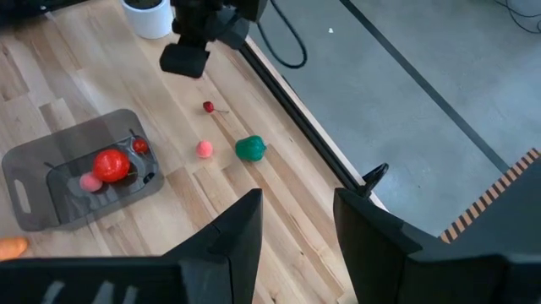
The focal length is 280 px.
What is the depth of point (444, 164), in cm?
161.5
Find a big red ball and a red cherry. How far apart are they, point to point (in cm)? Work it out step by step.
Big red ball: at (112, 161), depth ~ 45.7 cm
Red cherry: at (139, 144), depth ~ 49.8 cm
Offset in the image plane ~ 4.0 cm
Depth offset = 49.8 - 45.7 = 4.1 cm
Total distance = sqrt(offset in the image plane**2 + depth offset**2) = sqrt(4.0**2 + 4.1**2) = 5.7 cm
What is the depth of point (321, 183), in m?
0.541
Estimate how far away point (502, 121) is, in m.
1.803
